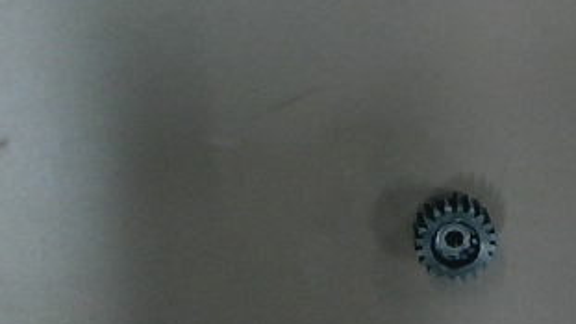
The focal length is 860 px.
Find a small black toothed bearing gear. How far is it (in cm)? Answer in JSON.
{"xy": [454, 232], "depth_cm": 23.3}
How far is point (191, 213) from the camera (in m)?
0.236
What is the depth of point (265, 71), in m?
0.229
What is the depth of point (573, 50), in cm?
22.8
